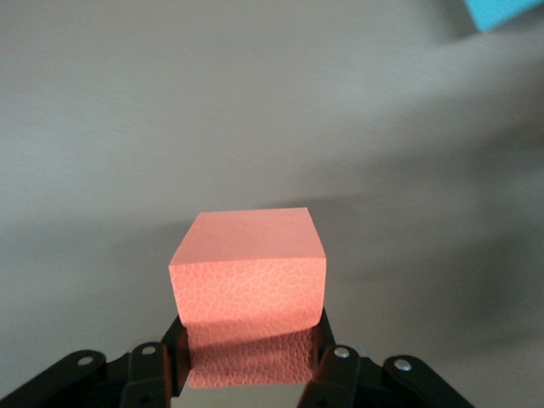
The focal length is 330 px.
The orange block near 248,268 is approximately 5.6 centimetres in width.
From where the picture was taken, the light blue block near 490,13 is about 22.9 centimetres away.
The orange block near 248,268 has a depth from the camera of 12.1 centimetres.
